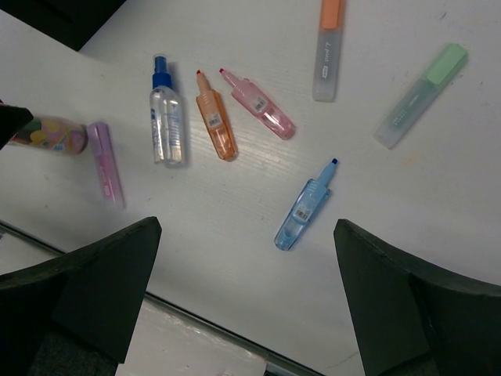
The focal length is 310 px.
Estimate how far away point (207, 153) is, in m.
0.37
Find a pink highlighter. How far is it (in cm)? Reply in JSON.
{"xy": [258, 105], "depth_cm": 34.1}
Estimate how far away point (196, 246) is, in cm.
36.8
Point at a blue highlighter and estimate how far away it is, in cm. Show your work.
Location: (305, 207)
Endpoints: (277, 247), (337, 161)
Size in the image = sqrt((337 - 277)^2 + (247 - 161)^2) = 105 px
Actual size: about 11.4 cm
Depth = focal length * actual size / size in the image = 310 * 11.4 / 105 = 33.7 cm
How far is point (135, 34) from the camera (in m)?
0.39
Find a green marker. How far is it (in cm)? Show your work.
Location: (423, 94)
Endpoints: (381, 142), (462, 47)
Size in the image = sqrt((462 - 381)^2 + (142 - 47)^2) = 125 px
Actual size: about 11.7 cm
Depth = focal length * actual size / size in the image = 310 * 11.7 / 125 = 29.0 cm
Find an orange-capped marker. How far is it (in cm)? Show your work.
Location: (329, 46)
Endpoints: (316, 49), (340, 52)
Size in the image = sqrt((340 - 316)^2 + (52 - 49)^2) = 24 px
Actual size: about 2.5 cm
Depth = focal length * actual size / size in the image = 310 * 2.5 / 24 = 32.3 cm
